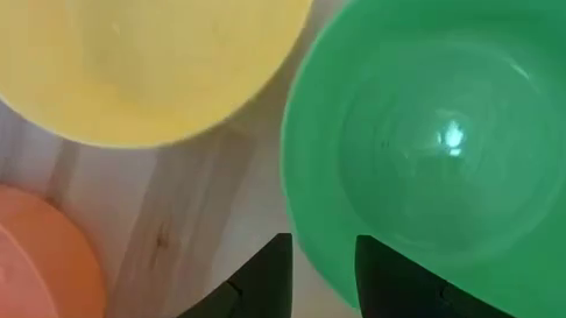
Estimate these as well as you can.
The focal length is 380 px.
Prompt: Moving forward 7.6 centimetres along where it's aimed, does the hand stay short of the small glossy green plastic bowl located at x=471, y=124?
Response: nope

Prompt: is it lined up with the yellow bowl located at x=125, y=55 within 4.6 centimetres or not
Response: nope

Prompt: I need to center on the orange bowl located at x=8, y=270. Shift left or right?
Response: left

Prompt: Determine the lateral and vertical displacement of the end effector required to align it with the small glossy green plastic bowl located at x=471, y=124 in the gripper's own frame. Measure in cm. Roughly is fine.
Response: 6 to the right, 3 up

Prompt: Determine if the end effector, advanced 4.2 centimetres along its pointing direction, would still be short of the orange bowl located at x=8, y=270.
Response: yep

Prompt: How far to go forward till I'm level with the yellow bowl located at x=125, y=55? Measure in cm. Roughly is fine. Just the number.
Response: 7

